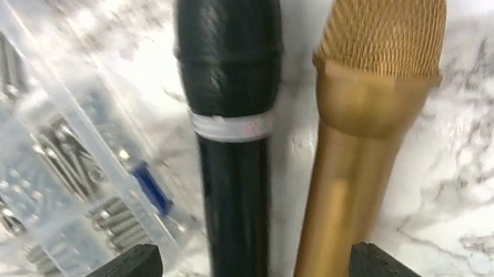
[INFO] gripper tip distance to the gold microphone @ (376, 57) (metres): 0.079
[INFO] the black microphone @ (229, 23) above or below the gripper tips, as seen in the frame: above
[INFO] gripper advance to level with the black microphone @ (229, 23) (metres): 0.072
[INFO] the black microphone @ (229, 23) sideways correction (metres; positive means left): +0.010
